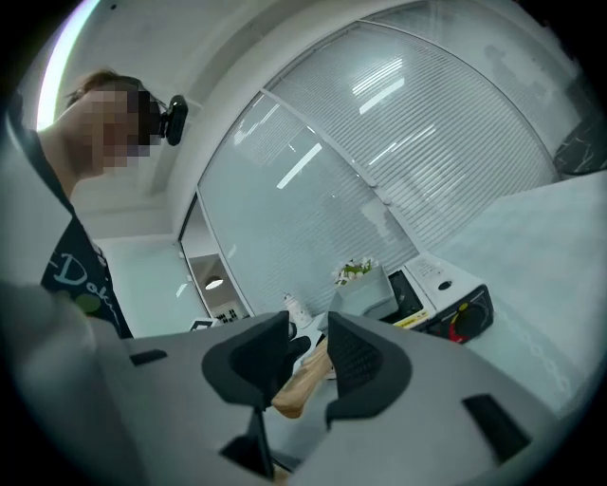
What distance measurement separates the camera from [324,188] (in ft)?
2.197

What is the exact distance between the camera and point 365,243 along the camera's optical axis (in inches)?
23.91

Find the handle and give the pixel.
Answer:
[302,382]

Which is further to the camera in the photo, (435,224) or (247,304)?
(247,304)

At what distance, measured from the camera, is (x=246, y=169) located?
912 millimetres

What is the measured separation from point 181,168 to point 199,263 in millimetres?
1396

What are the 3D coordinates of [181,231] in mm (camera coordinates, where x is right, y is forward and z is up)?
(-1715, 1608, 152)

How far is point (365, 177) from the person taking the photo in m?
0.568

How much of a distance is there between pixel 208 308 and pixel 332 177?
1996 millimetres

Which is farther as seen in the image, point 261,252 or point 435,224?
point 261,252

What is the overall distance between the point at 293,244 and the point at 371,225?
0.409 m

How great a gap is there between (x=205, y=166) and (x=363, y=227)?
1562 mm

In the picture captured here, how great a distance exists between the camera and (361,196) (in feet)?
1.953

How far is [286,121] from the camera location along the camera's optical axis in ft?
2.408

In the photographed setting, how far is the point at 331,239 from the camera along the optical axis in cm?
67.9

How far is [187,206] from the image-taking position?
4.623 ft

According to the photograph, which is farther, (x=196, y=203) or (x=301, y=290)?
(x=196, y=203)

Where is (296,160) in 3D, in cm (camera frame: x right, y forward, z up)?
(-5.3, 72.8, 44.9)
